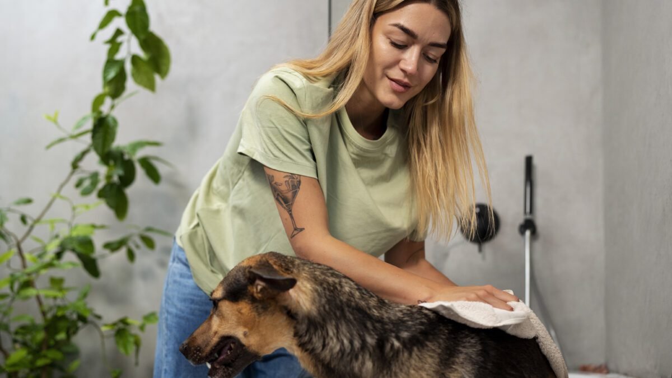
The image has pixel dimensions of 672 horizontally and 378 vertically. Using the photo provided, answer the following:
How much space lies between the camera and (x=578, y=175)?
2928mm

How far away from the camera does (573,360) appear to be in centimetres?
297

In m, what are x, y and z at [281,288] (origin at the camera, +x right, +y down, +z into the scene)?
(-0.09, 0.17, 1.06)

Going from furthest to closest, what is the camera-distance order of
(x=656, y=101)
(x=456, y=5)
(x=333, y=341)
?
(x=656, y=101), (x=456, y=5), (x=333, y=341)

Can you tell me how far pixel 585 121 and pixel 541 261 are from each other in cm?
68

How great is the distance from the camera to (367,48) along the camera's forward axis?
1.46 m

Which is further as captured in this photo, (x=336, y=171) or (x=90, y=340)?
(x=90, y=340)

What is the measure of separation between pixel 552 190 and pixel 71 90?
7.99 ft

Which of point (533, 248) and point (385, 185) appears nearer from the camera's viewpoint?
point (385, 185)

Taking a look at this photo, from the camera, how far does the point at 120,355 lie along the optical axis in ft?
10.9

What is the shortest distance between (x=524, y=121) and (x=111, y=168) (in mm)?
1975

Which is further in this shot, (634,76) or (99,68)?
(99,68)

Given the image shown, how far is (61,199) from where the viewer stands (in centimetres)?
329

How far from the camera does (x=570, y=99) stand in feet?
9.55

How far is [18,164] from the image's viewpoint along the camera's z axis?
3.25 meters

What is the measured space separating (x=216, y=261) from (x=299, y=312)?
2.00 feet

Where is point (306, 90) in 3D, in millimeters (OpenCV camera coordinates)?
(-66, -222, 1421)

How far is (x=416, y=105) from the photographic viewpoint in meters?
1.65

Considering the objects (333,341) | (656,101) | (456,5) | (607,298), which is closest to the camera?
(333,341)

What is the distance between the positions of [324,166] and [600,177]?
6.33 ft

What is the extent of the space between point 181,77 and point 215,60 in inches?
7.9

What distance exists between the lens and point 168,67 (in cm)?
292

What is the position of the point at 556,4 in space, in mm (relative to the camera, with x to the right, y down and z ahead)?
(1019, -852, 2908)
